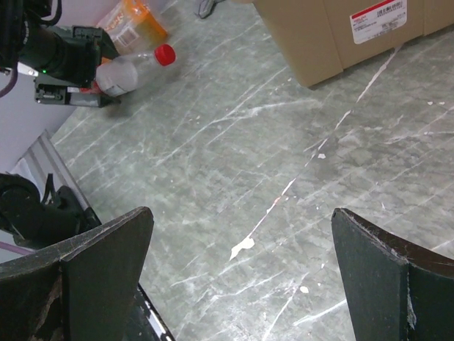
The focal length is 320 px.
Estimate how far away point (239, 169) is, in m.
0.397
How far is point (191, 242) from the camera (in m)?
0.383
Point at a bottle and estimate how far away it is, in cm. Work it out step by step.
Position in the image: (133, 70)
Edges: (97, 84), (175, 54)
Apparent size = √((175 - 97)² + (84 - 54)²) = 84 px
True size ≈ 13.5 cm
Distance from the camera = focal length × true size / apparent size = 320 × 13.5 / 84 = 51.4 cm
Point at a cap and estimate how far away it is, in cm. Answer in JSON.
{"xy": [165, 53], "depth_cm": 51.3}
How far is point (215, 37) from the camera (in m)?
0.536
